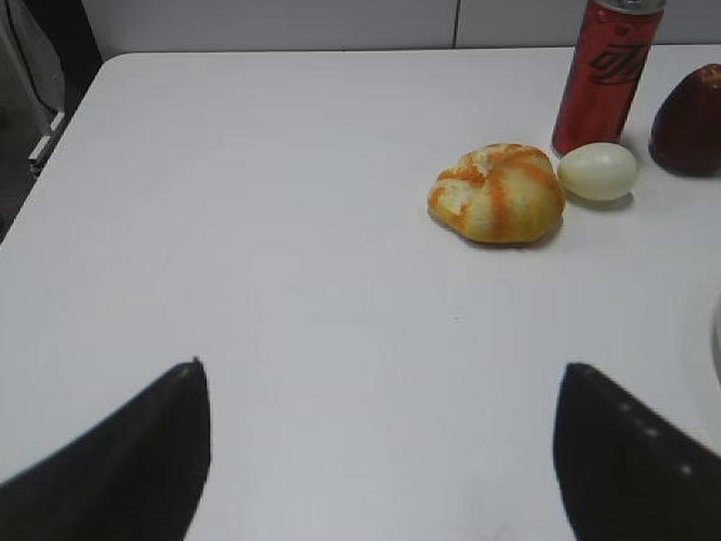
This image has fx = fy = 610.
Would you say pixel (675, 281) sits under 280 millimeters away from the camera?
No
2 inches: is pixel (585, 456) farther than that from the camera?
Yes
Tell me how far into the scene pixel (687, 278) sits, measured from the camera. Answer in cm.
About 45.5 centimeters from the camera.
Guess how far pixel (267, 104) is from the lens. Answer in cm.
61.9 centimeters.
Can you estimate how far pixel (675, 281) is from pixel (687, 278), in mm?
Straight line: 10 millimeters.
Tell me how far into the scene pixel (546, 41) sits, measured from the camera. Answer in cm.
Roughly 68.0 centimeters.
